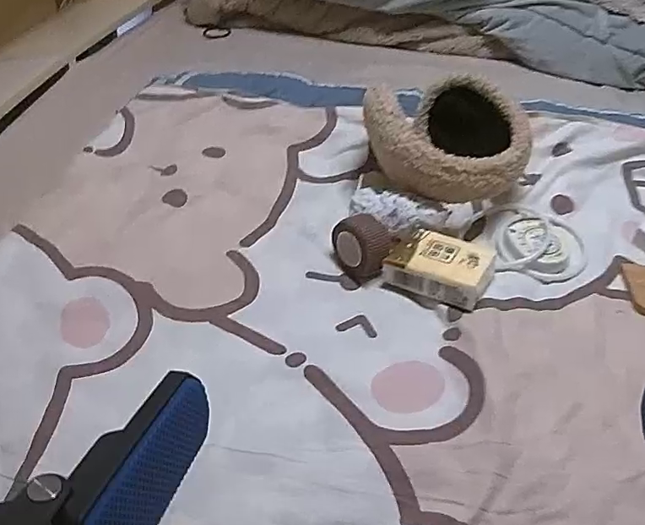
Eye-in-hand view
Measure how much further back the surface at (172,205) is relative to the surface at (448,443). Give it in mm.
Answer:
168
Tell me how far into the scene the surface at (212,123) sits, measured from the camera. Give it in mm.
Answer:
550
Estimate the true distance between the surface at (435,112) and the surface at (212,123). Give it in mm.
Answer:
241
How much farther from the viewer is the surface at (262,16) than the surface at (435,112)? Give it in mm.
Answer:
313
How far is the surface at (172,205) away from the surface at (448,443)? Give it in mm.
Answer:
310
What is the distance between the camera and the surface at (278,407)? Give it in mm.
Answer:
313
